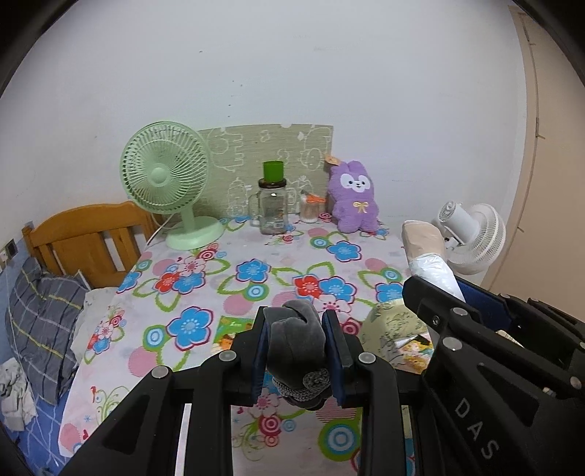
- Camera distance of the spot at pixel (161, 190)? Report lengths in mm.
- 402 mm
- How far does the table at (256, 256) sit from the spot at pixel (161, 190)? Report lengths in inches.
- 10.3 in
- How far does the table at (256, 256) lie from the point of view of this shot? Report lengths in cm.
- 50.8 cm
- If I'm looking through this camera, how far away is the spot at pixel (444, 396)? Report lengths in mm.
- 46 mm
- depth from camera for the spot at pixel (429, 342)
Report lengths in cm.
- 25.5 cm
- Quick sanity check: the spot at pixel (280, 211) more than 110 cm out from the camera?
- no
